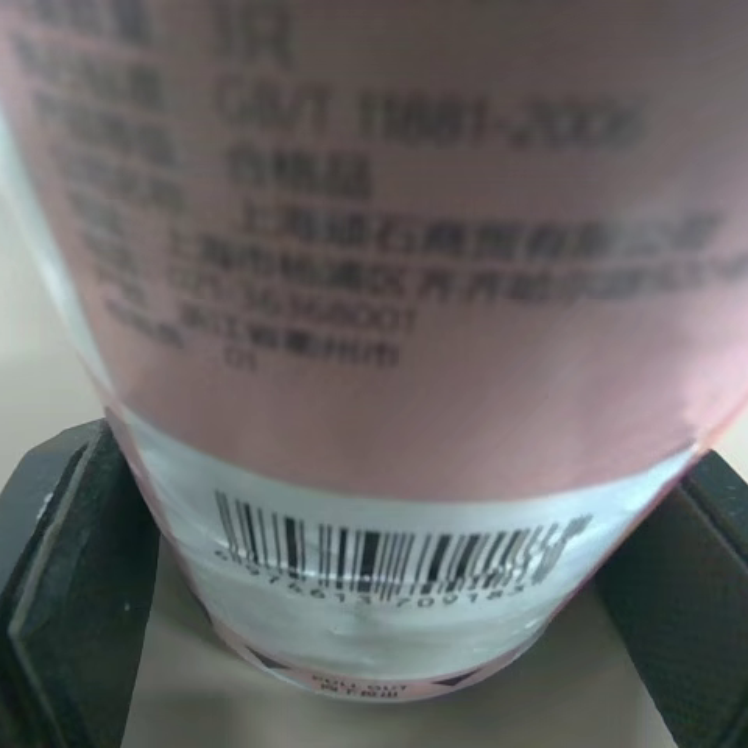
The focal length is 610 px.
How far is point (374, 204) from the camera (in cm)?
3.6
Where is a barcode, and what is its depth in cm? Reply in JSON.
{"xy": [384, 564], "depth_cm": 5.3}
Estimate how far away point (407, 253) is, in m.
0.04
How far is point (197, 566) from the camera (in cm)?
6.4
